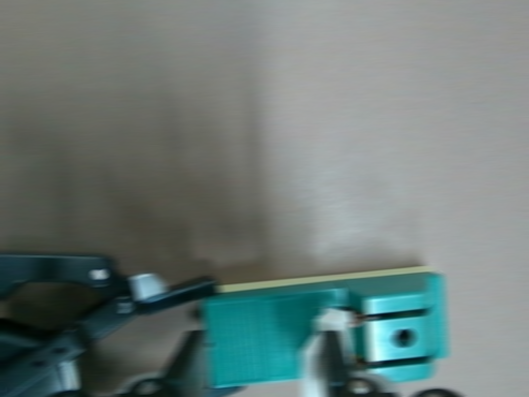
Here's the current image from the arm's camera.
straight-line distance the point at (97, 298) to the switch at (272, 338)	3.9 inches
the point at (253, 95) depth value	8.8 inches
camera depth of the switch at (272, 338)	7.7 inches
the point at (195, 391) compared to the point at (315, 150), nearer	the point at (195, 391)
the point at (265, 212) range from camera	8.8 inches
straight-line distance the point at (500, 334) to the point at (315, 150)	5.9 inches
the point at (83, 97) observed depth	8.7 inches
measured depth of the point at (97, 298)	8.8 inches
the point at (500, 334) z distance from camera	9.0 inches
